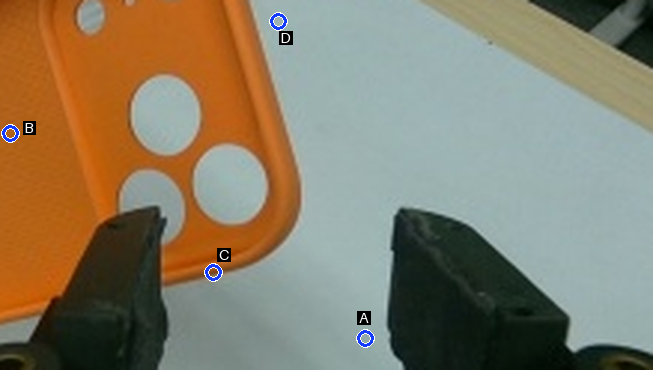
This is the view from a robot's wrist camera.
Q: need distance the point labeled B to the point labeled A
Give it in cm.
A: The direct distance between the point labeled B and the point labeled A works out to 18.4 cm.
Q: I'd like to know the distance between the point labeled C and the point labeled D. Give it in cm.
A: The real-world distance between the point labeled C and the point labeled D is approximately 30.2 cm.
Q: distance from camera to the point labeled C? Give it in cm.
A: The scene depth at the point labeled C is 13.0 cm.
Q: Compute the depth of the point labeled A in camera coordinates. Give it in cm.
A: The point labeled A sits 28.1 cm from the camera.
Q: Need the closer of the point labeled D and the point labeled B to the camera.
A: In the depth comparison of the point labeled D and the point labeled B, the closer one is the point labeled B.
